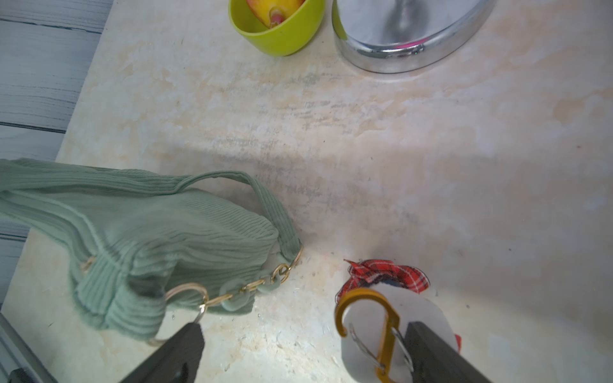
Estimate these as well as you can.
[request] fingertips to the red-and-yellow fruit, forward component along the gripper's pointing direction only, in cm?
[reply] 20.7 centimeters.
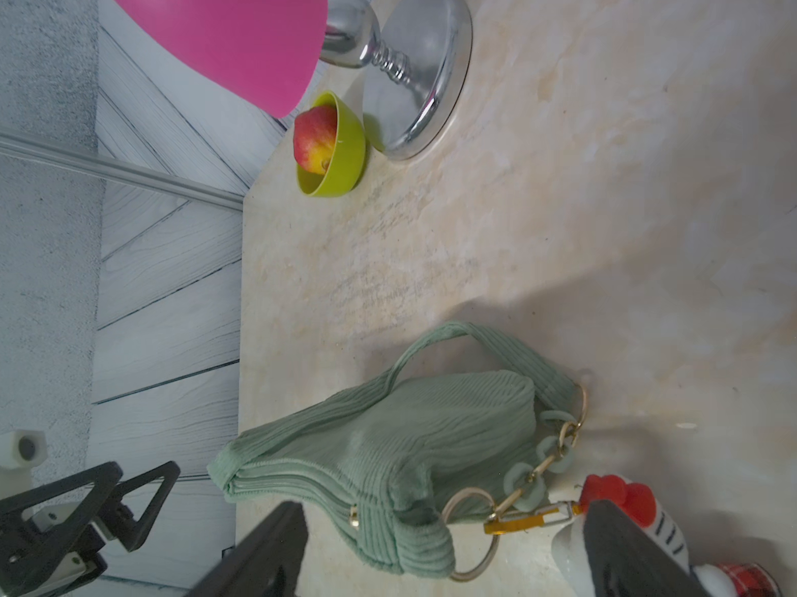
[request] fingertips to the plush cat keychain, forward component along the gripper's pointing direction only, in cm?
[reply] 3.8 centimeters.
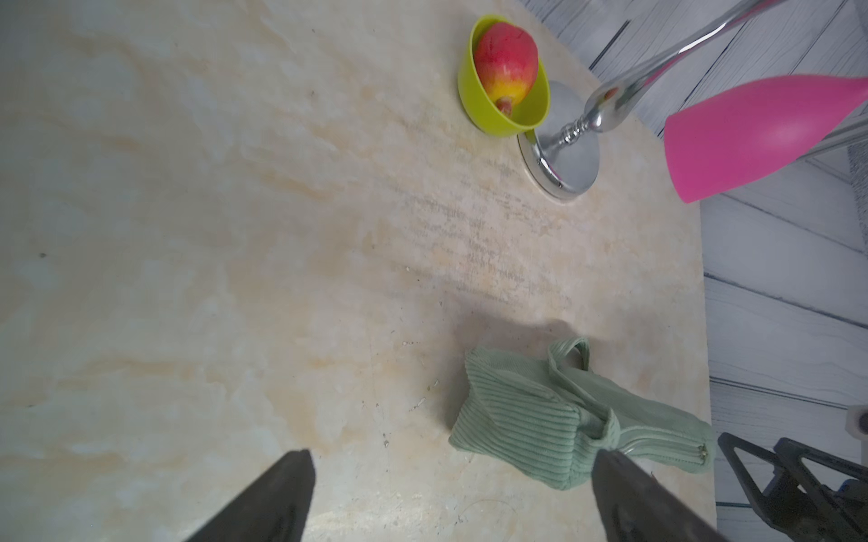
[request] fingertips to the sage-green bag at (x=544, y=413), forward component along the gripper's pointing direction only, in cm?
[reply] 8.5 centimeters.
